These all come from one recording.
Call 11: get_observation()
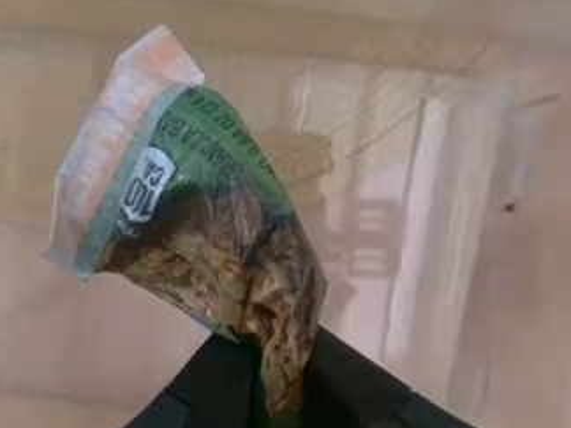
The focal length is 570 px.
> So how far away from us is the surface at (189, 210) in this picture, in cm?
9.0 centimetres
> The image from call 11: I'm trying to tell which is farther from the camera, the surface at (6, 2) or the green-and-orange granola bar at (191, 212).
the surface at (6, 2)
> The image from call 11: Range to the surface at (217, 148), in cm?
9.1 centimetres
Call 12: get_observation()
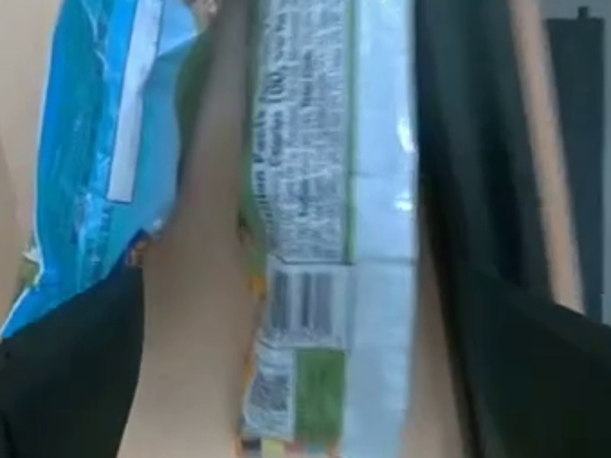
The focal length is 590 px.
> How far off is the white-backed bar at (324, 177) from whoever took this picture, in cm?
12.2 centimetres
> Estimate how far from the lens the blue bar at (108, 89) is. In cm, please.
11.1 centimetres
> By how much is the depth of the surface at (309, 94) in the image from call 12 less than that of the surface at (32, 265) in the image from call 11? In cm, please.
10.3 centimetres
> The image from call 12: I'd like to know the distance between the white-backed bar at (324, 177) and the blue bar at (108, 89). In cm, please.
4.7 centimetres
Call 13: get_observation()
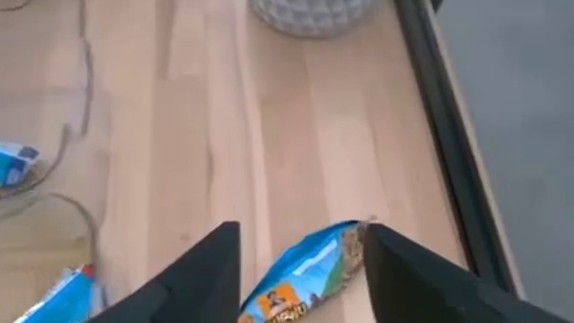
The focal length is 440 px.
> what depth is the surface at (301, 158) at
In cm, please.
37.2 centimetres
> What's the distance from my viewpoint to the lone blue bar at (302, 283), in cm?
30.4 centimetres
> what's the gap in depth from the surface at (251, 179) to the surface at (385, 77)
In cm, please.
6.3 centimetres
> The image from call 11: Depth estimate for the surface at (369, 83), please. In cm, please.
22.4 centimetres
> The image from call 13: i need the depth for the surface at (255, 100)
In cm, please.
39.7 centimetres
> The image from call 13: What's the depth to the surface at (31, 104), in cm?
37.5 centimetres
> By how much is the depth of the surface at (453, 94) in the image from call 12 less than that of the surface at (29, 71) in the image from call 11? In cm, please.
8.5 centimetres
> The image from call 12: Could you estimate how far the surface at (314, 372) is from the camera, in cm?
12.9 centimetres
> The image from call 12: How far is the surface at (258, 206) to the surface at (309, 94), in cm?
2.5 centimetres
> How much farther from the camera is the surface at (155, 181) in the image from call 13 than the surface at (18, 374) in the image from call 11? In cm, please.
12.4 centimetres
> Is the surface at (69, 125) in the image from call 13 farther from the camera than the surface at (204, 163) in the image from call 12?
yes
